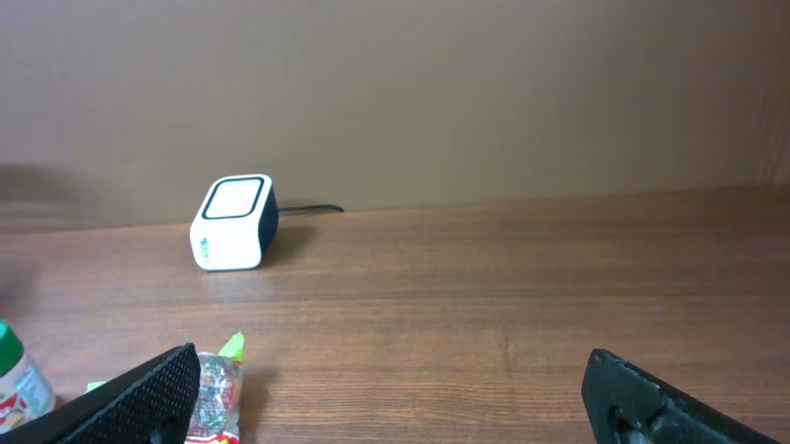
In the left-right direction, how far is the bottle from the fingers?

left by 27.6 centimetres

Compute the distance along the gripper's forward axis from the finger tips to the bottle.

14.6 centimetres

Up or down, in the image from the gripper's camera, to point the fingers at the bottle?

down

